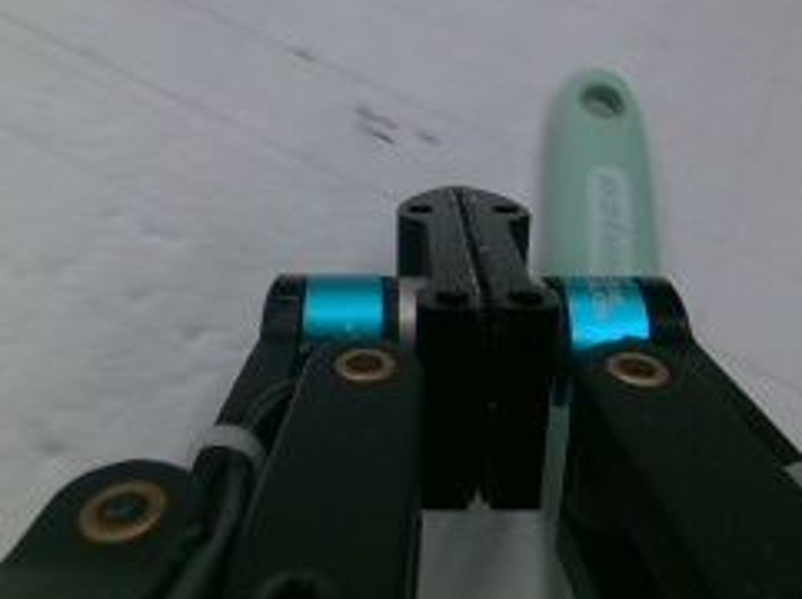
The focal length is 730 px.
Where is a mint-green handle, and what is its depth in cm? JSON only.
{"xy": [600, 184], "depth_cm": 12.6}
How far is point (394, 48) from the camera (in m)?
0.141
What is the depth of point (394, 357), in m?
0.070
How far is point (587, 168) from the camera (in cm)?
12.8
